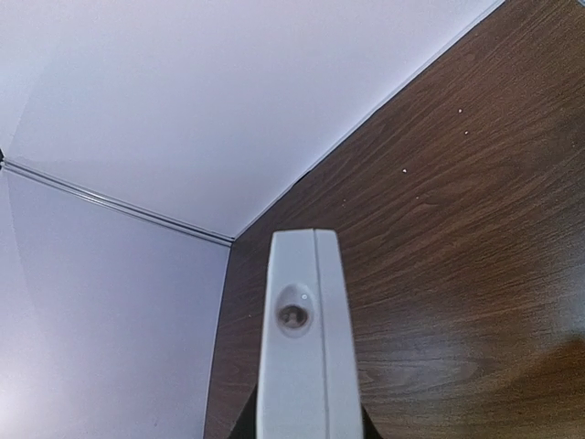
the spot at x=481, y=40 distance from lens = 13.0 inches
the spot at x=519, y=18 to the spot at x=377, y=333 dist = 17.7 inches
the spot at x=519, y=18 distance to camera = 10.7 inches
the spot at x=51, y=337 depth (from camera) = 27.0 inches
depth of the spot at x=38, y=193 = 32.1 inches
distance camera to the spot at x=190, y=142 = 26.8 inches
